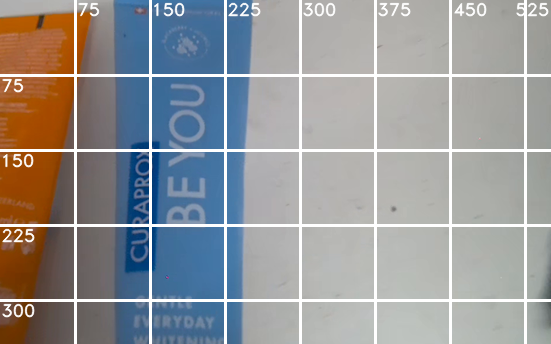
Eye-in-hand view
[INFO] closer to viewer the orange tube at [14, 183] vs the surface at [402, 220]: The orange tube at [14, 183]
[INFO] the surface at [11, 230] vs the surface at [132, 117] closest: The surface at [132, 117]
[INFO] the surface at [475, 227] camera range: 16 cm
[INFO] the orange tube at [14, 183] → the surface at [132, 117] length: 6 cm
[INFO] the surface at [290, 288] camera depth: 15 cm
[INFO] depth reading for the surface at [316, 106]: 17 cm
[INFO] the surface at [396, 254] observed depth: 16 cm
